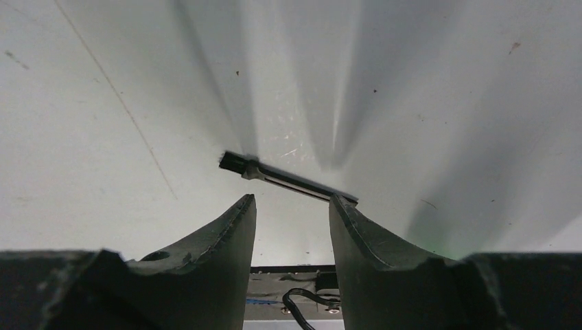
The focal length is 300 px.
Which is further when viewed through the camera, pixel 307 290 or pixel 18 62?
pixel 307 290

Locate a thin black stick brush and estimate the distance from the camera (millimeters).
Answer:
[288, 180], 157 millimeters

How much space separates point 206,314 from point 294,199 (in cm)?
10.7

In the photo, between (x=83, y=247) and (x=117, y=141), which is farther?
(x=83, y=247)

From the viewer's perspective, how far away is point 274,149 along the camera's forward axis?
142 mm

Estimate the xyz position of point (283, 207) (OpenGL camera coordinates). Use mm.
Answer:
(-6, -25, -177)

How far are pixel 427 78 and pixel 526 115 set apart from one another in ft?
0.165

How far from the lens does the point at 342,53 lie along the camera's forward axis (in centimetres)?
10.6

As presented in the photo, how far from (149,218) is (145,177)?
0.141 ft

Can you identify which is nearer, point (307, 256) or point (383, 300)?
point (383, 300)

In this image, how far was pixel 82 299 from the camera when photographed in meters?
0.032

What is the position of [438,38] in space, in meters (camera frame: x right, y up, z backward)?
(0.050, 0.044, -0.101)

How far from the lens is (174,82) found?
0.116m

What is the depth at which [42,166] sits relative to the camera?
15.4cm

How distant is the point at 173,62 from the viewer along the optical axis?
0.110m

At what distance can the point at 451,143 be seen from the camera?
0.449ft

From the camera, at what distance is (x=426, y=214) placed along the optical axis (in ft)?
0.591

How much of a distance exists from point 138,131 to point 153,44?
4.6 cm
